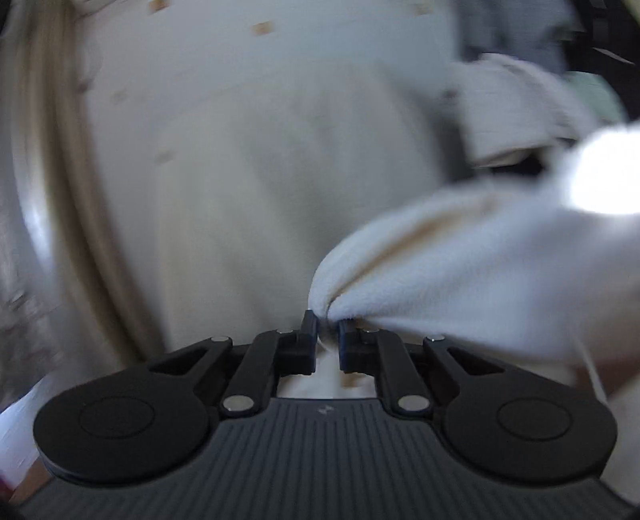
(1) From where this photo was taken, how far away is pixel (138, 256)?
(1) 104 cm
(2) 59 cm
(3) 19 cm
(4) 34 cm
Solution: (1) 104 cm
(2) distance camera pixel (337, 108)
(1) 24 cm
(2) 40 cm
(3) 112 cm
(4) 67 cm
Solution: (4) 67 cm
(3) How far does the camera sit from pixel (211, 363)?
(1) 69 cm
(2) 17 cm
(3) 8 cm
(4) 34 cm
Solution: (3) 8 cm
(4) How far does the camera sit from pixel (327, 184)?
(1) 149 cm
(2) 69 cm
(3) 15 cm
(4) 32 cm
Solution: (2) 69 cm
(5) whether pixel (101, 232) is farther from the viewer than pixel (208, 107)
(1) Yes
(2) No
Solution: (1) Yes
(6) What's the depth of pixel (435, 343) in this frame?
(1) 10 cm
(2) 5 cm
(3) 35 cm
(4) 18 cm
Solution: (1) 10 cm
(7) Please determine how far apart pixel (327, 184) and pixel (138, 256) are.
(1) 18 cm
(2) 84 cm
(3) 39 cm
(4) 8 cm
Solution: (2) 84 cm
